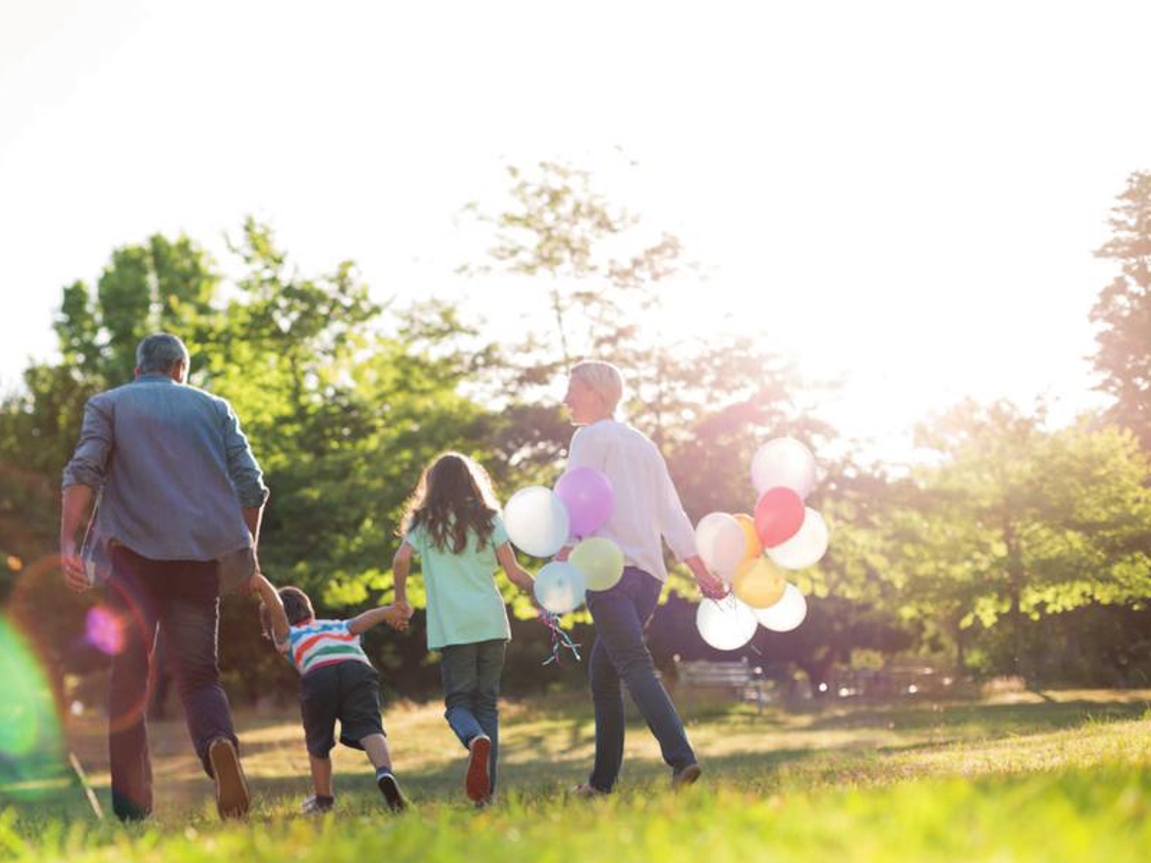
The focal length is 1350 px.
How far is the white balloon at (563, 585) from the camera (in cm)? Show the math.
Edges: (559, 561), (559, 615)
Real size ≈ 30.4 cm
Size in pixels = 615 − 561 = 54 px
Distance from the camera = focal length × real size / size in pixels = 1350 × 30.4 / 54 = 760.0 cm
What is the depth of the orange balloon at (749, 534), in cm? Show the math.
Edges: (745, 513), (756, 558)
Real size ≈ 32.9 cm
Size in pixels = √((756 − 745)² + (558 − 513)²) = 46 px
Distance from the camera = focal length × real size / size in pixels = 1350 × 32.9 / 46 = 965.5 cm
